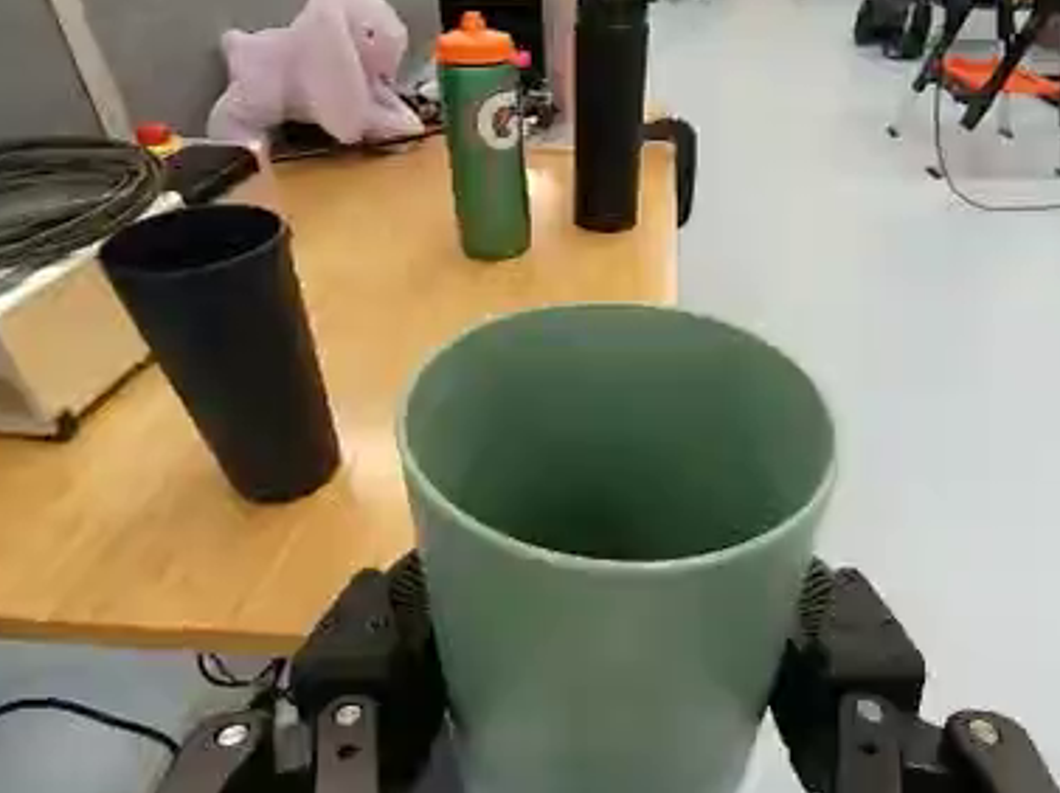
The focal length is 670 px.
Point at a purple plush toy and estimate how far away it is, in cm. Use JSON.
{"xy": [321, 68], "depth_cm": 85.2}
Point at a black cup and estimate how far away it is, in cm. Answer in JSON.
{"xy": [203, 276], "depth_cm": 32.4}
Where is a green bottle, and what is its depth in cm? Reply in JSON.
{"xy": [479, 74], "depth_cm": 59.5}
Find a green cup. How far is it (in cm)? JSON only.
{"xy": [617, 462], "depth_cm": 16.9}
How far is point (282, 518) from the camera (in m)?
0.421
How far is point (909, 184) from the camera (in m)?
2.851
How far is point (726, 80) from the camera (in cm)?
425.7
